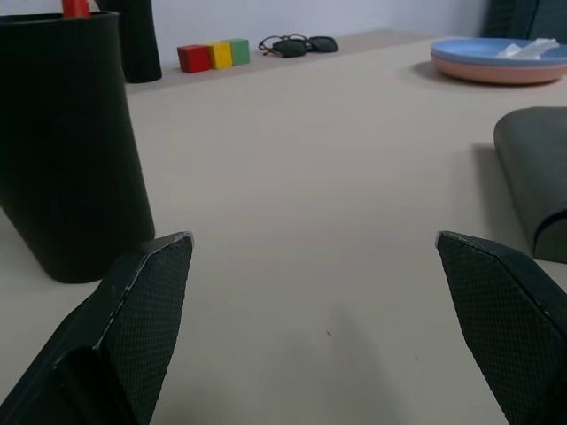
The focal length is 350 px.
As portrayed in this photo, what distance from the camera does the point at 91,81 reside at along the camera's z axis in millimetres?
141

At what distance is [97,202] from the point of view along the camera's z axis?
0.539ft

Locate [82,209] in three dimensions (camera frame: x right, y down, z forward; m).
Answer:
(-0.093, -0.002, 0.161)

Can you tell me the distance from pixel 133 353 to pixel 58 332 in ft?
0.04

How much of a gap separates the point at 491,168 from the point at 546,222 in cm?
10.7

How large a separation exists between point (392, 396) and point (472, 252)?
68 mm

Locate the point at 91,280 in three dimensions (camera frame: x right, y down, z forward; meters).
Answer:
(-0.100, 0.034, 0.181)

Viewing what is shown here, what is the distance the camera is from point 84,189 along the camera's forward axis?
0.16 metres

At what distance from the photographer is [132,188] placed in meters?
0.18

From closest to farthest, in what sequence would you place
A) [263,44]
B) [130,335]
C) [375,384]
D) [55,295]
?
[130,335] < [375,384] < [55,295] < [263,44]

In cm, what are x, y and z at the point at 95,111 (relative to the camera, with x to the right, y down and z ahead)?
(-8.0, -4.4, 14.7)

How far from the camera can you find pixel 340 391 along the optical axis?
0.414ft

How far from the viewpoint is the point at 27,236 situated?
0.17 meters

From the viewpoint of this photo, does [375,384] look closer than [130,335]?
No

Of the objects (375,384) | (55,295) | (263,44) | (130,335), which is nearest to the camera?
(130,335)

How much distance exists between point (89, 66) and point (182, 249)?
95 millimetres

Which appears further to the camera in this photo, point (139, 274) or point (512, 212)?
point (512, 212)

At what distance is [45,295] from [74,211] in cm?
4.9

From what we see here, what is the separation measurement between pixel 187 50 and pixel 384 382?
0.62 meters

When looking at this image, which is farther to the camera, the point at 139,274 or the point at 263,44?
the point at 263,44

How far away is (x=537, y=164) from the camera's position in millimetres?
211

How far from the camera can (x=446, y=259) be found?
0.10 m

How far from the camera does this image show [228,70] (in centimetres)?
62.7
